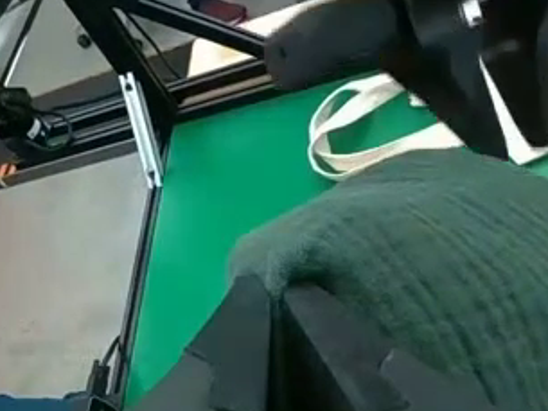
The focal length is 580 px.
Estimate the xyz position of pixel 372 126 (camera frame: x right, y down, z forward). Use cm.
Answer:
(10.8, -8.8, 67.0)

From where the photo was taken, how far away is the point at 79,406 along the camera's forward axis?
53.6 cm

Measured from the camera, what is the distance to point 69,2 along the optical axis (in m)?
0.643

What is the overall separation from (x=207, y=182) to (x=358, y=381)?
2.188ft

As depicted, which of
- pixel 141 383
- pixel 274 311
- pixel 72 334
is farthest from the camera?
pixel 72 334

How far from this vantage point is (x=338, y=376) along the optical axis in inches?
2.68

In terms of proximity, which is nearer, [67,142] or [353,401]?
[353,401]

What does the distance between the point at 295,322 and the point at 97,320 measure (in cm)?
179.6

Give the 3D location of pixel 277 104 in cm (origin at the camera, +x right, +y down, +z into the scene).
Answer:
(0.2, -12.9, 75.8)

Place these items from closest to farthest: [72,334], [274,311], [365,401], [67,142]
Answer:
[365,401]
[274,311]
[67,142]
[72,334]

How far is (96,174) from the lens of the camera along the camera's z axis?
7.309 feet

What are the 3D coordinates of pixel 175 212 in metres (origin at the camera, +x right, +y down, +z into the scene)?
(-0.124, 0.009, 0.715)

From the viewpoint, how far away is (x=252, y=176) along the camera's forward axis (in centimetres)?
70.1

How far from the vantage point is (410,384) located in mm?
66

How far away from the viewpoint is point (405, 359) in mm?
72

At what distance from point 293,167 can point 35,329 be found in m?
1.479

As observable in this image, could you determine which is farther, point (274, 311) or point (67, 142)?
point (67, 142)

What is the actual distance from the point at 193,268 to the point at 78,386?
46.69 inches

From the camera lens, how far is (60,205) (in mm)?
2205

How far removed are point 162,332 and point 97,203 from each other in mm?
1604

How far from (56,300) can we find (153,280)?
1.375m

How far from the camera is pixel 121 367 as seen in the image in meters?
0.596
